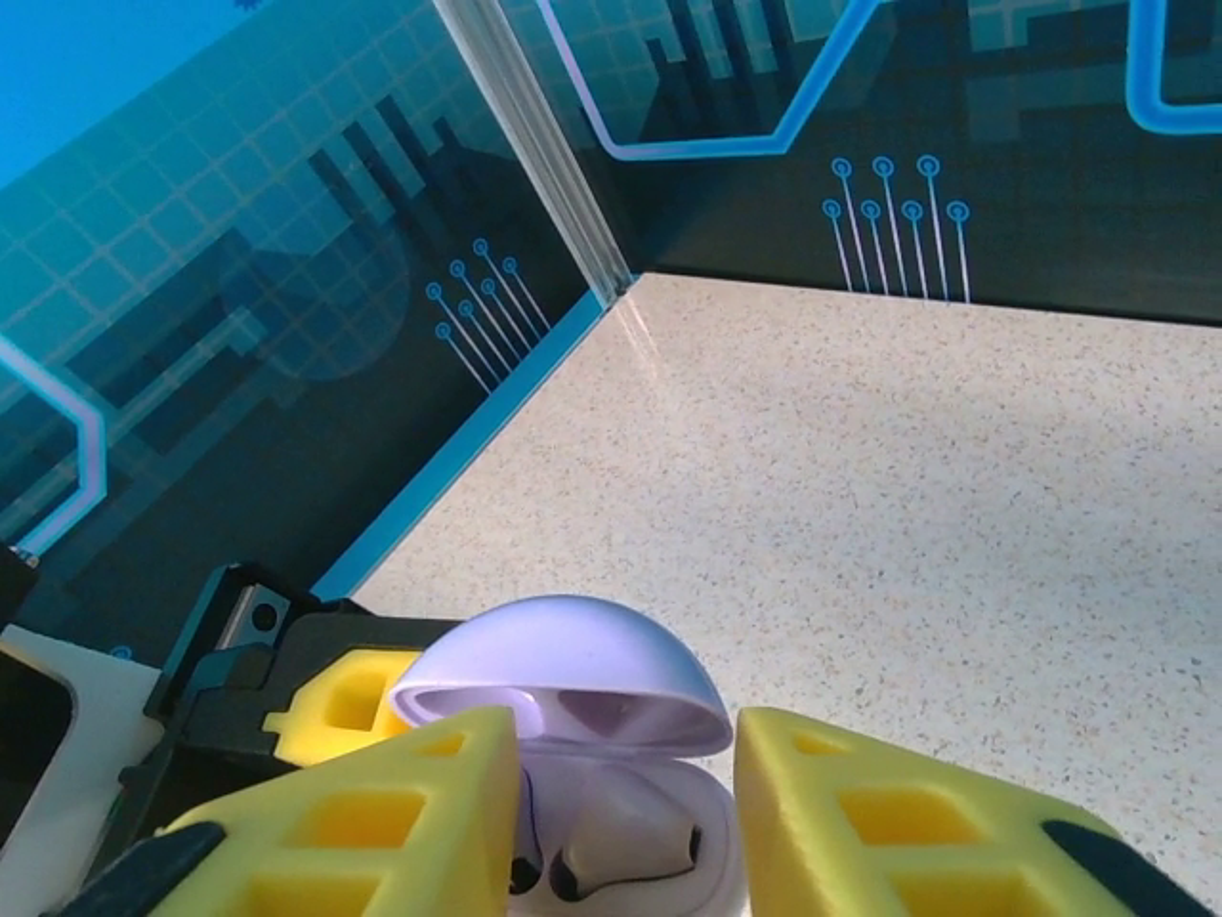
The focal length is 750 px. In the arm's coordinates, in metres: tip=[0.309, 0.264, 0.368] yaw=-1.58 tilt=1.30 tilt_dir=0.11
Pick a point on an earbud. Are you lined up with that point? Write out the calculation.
Earbud: pixel (640, 841)
Spot straight below the gripper: (670, 792)
Error right in the picture ≈ -0.006 m
Error up in the picture ≈ -0.005 m
Picture right, in the arm's axes = (cos(yaw), sin(yaw)) = (cos(-1.58), sin(-1.58)) = (-0.009, -1.000)
Picture up, in the arm's axes = (-sin(yaw), cos(yaw)) = (1.000, -0.009)
Move = error right × picture right + error up × picture up = -0.006 × (-0.009, -1.000) + (-0.005) × (1.000, -0.009) = (-0.005, 0.006) m
Goal = tip + move = (0.309, 0.264) + (-0.005, 0.006) = (0.304, 0.270) m
Distance to move = √((-0.005)² + 0.006²) = 0.008 m
Lined up (within 0.02 m)? 0.008 < 0.02, so yes
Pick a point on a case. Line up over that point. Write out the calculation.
Case: pixel (573, 658)
Spot straight below the gripper: (670, 792)
Error right in the picture ≈ -0.003 m
Error up in the picture ≈ 0.008 m
Picture right, in the arm's axes = (cos(yaw), sin(yaw)) = (cos(-1.58), sin(-1.58)) = (-0.009, -1.000)
Picture up, in the arm's axes = (-sin(yaw), cos(yaw)) = (1.000, -0.009)
Move = error right × picture right + error up × picture up = -0.003 × (-0.009, -1.000) + 0.008 × (1.000, -0.009) = (0.008, 0.003) m
Goal = tip + move = (0.309, 0.264) + (0.008, 0.003) = (0.317, 0.267) m
Distance to move = √(0.008² + 0.003²) = 0.009 m
Lined up before the move (within 0.02 m)? 0.009 < 0.02, so yes
